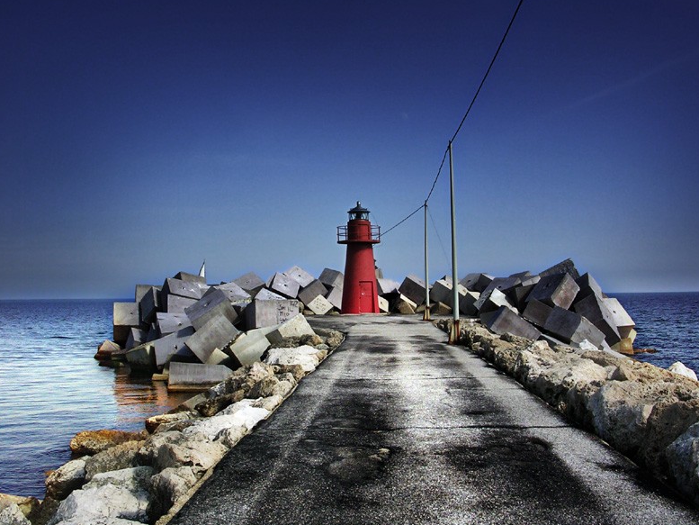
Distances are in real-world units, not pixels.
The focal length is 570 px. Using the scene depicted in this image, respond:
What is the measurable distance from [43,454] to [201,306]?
833 cm

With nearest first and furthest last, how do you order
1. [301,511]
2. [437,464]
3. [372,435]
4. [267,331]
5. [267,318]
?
[301,511] → [437,464] → [372,435] → [267,331] → [267,318]

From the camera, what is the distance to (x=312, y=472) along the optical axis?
395 cm

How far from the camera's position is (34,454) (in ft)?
30.9

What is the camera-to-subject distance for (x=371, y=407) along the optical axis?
582cm

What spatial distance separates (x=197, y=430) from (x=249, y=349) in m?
7.74

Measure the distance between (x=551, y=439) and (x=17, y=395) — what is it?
50.7ft

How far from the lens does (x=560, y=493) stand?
11.6 ft

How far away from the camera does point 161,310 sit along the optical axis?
20632mm

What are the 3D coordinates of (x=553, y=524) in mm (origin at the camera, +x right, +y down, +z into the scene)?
(1114, 1429, 3120)

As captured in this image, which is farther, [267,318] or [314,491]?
[267,318]

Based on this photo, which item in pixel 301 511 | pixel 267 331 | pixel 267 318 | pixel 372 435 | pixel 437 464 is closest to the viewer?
pixel 301 511

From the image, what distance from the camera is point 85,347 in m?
31.5

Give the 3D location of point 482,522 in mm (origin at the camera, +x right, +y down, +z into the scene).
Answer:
(732, 1429, 3144)

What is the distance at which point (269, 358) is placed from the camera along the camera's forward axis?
9493mm

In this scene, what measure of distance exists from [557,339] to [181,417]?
10.2 m

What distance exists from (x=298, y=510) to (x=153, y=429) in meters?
5.87

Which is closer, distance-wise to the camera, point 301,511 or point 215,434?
point 301,511

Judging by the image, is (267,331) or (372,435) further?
(267,331)

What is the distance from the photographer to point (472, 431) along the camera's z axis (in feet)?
16.0

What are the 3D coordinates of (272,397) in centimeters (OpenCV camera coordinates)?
(-83, 145, 615)

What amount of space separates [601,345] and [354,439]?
12.5m

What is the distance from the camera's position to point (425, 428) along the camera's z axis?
16.4ft
